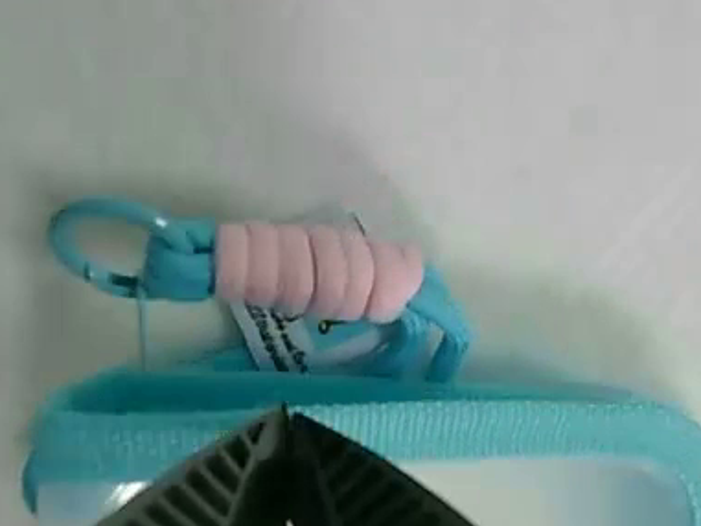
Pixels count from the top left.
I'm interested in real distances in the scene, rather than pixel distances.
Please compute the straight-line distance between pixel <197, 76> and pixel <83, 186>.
~3.7cm.

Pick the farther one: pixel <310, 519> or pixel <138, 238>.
Pixel <138, 238>.

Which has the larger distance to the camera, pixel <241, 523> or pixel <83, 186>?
Pixel <83, 186>.

